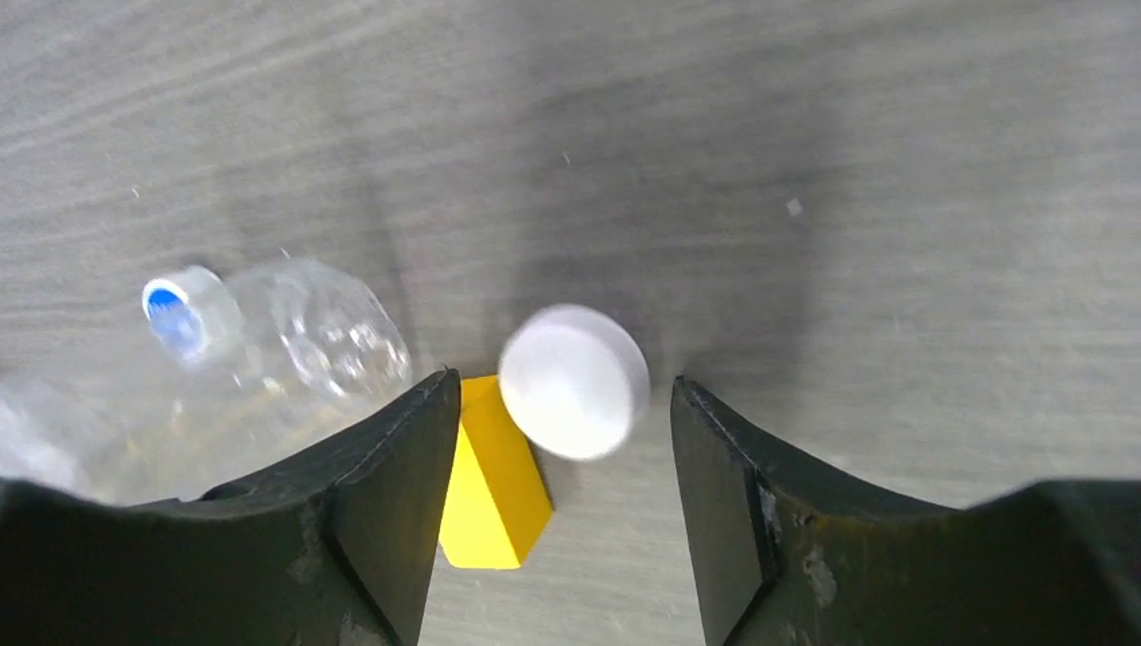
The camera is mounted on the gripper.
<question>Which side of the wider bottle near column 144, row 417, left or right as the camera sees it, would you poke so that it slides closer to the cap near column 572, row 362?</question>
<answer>left</answer>
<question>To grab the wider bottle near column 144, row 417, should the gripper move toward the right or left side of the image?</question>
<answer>left</answer>
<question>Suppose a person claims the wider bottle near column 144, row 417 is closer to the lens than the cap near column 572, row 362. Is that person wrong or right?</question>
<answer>wrong</answer>
